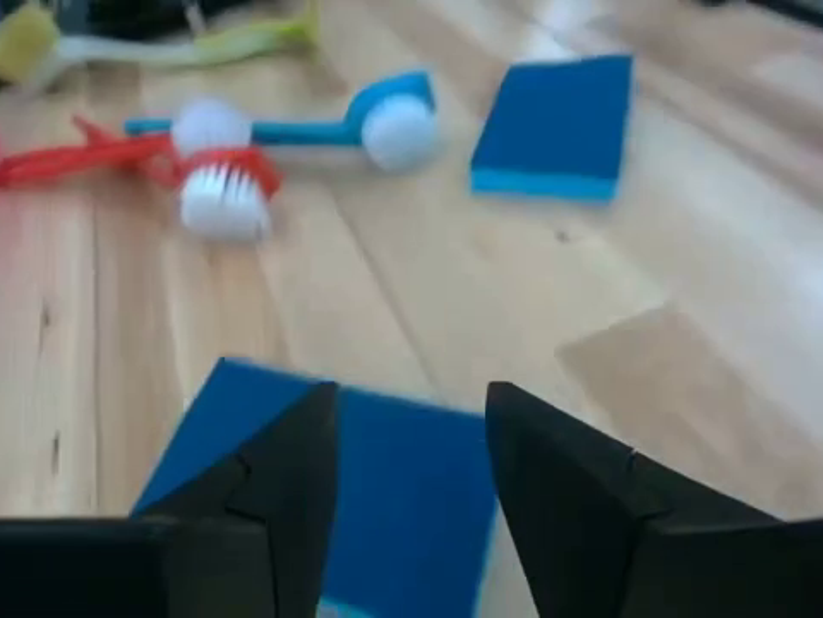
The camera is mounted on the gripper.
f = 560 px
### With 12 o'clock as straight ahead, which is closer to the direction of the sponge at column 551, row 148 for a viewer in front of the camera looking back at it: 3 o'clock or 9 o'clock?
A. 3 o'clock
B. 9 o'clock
B

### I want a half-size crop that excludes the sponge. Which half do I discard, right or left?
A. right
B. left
A

